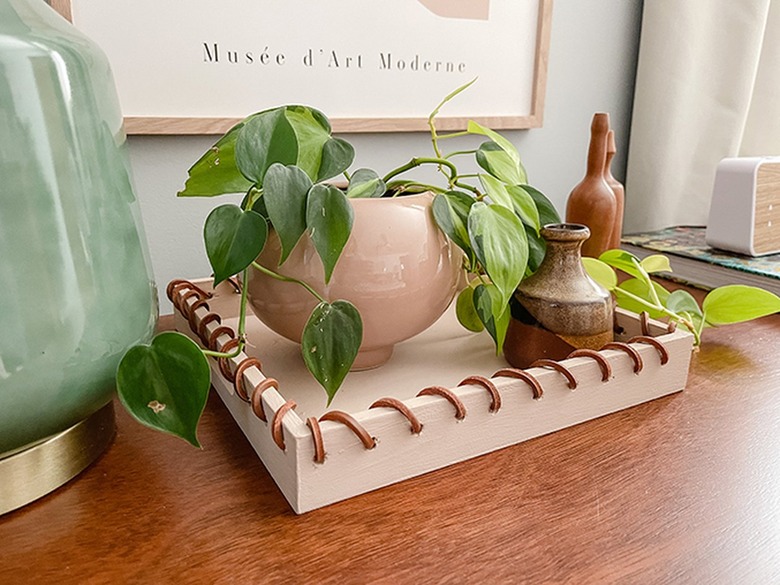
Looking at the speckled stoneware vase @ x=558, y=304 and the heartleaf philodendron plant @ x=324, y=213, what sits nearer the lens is the heartleaf philodendron plant.
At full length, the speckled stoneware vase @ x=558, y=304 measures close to 4.3 inches.
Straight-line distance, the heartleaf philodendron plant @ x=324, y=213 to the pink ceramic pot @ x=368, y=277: 2.4 inches.
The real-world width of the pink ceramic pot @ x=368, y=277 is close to 5.7 inches.
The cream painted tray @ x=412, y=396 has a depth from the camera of 25.6 inches.
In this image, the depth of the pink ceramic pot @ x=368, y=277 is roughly 24.0 inches.
